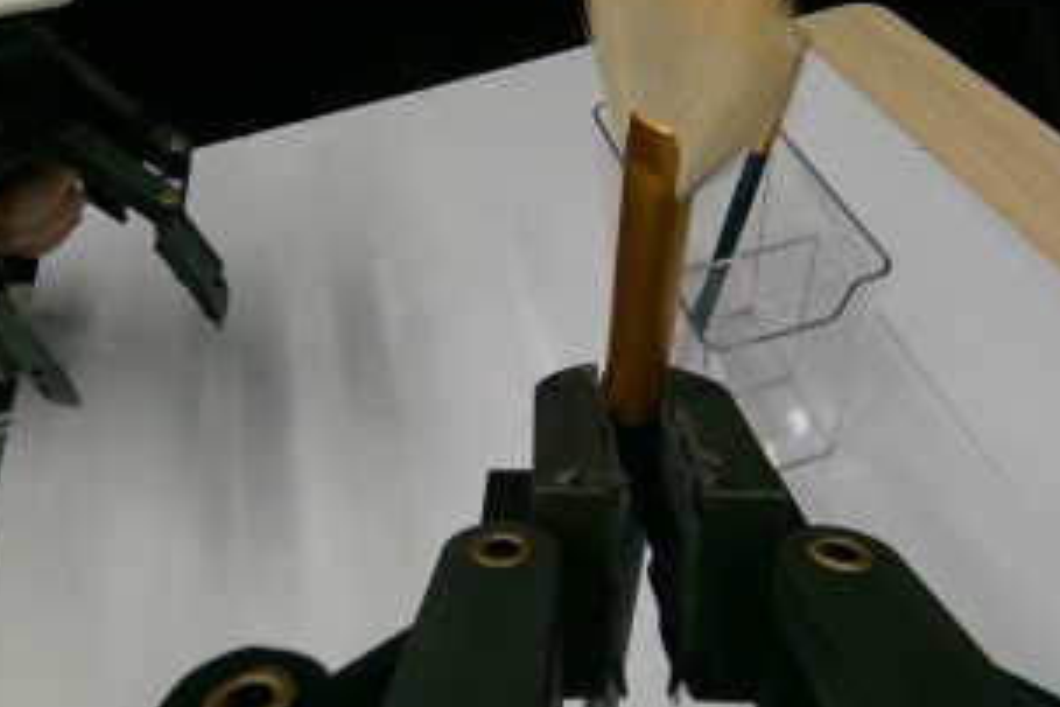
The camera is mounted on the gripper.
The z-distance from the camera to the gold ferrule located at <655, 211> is 3.3 inches.
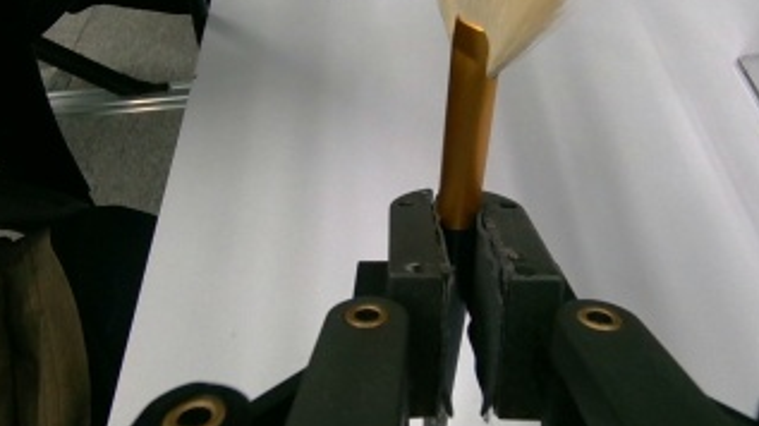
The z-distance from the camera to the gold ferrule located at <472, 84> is 3.2 inches.
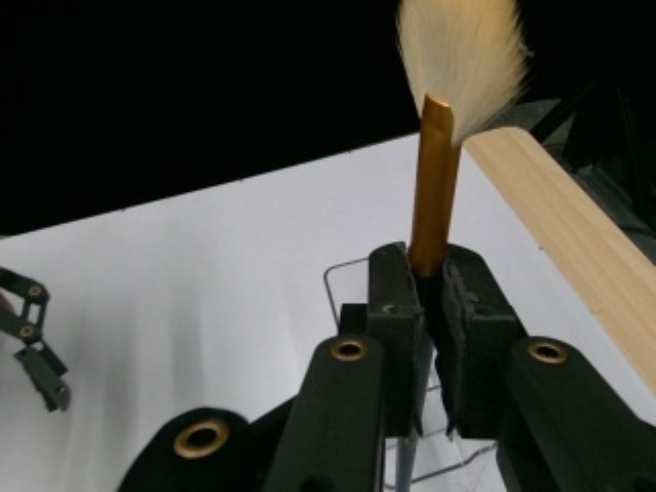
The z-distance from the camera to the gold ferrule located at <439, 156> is 3.4 inches.
